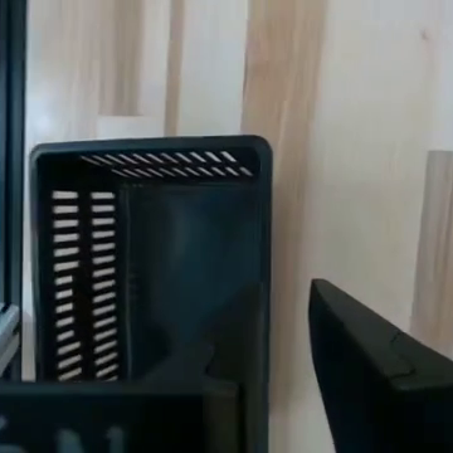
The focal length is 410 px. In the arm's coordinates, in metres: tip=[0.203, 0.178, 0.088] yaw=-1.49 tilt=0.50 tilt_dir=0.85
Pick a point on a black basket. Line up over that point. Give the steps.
Black basket: at (151, 205)
Spot straight below the gripper: (337, 265)
Error right in the image ~ -0.105 m
Error up in the image ~ 0.031 m
Image right, in the arm's axes = (cos(yaw), sin(yaw)) = (cos(-1.49), sin(-1.49)) = (0.081, -0.997)
Image up, in the arm's axes = (-sin(yaw), cos(yaw)) = (0.997, 0.081)
Move = error right * image right + error up * image up = -0.105 * (0.081, -0.997) + 0.031 * (0.997, 0.081) = (0.022, 0.107) m
New position = tip + move = (0.203, 0.178) + (0.022, 0.107) = (0.225, 0.285) m
Length of the move = sqrt(0.022**2 + 0.107**2) = 0.109 m
Already lined up (within 0.02 m)? 0.109 >= 0.02, so no
